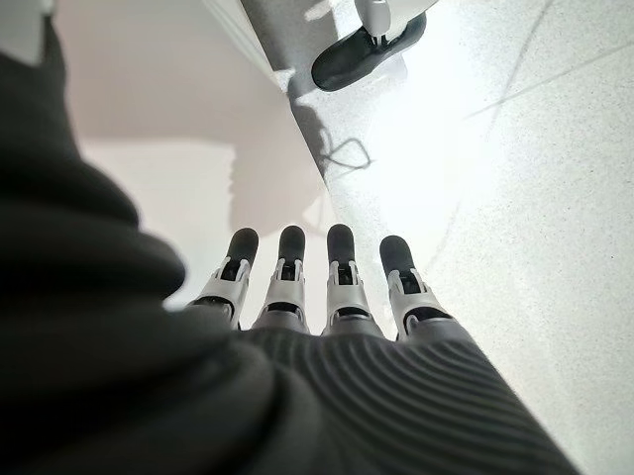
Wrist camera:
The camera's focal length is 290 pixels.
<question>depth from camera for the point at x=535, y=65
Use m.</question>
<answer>roughly 0.47 meters</answer>
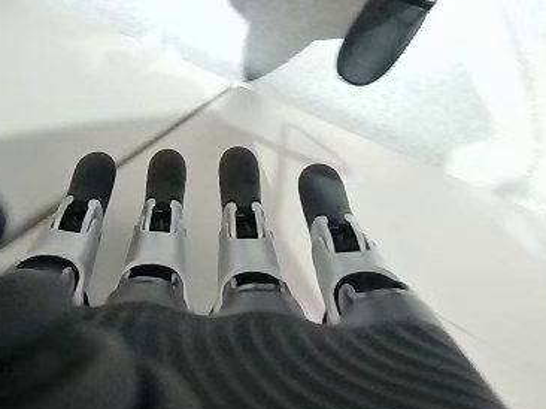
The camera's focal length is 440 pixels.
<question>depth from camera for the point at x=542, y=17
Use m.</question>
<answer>roughly 0.58 meters</answer>
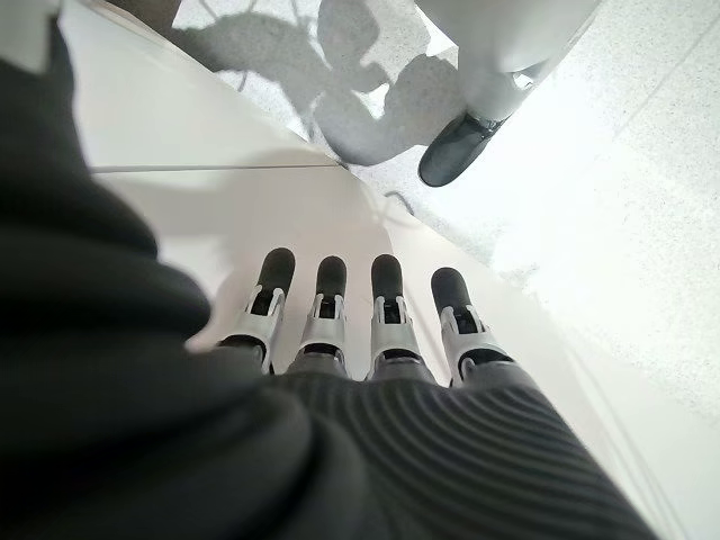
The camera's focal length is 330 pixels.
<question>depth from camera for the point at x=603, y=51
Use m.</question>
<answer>roughly 0.48 meters</answer>
